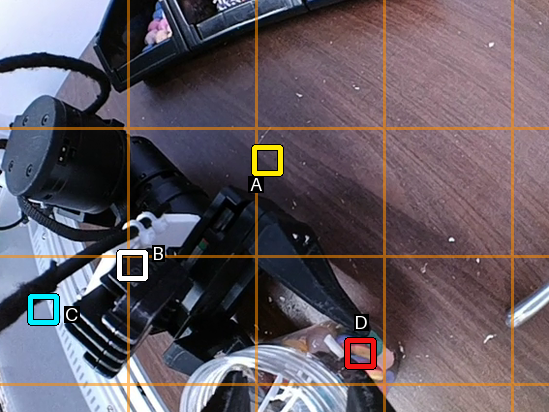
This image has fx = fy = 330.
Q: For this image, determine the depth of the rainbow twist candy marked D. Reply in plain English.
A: Depth: 14.7 centimeters.
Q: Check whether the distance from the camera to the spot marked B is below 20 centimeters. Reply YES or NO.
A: YES
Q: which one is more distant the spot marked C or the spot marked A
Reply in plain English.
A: The spot marked C is more distant.
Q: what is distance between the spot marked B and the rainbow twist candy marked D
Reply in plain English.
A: The distance is about 11.2 centimeters.
